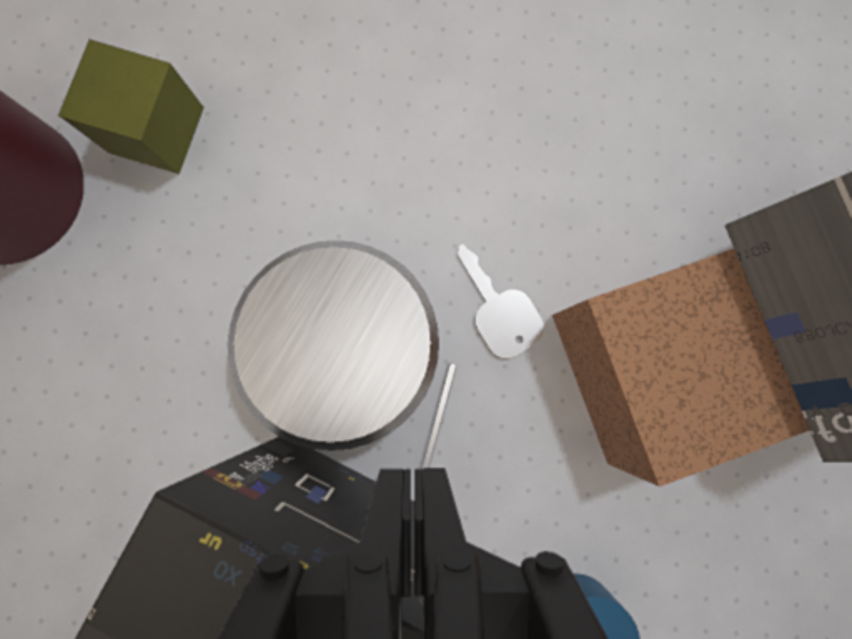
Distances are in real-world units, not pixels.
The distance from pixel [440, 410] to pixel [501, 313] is 5.3 centimetres.
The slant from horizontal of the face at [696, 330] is 0 deg.
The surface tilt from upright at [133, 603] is 90 deg.
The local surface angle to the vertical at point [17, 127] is 1 deg.
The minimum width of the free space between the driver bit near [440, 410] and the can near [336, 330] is 0.7 centimetres.
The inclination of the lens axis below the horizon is 83 deg.
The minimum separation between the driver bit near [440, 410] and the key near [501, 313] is 1.7 centimetres.
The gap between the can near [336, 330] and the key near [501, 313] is 2.0 centimetres.
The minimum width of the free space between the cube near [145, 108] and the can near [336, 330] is 7.2 centimetres.
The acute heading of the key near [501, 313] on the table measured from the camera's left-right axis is 59 deg.
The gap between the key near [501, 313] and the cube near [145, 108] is 13.8 centimetres.
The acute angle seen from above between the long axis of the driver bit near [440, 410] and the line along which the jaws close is 74 deg.
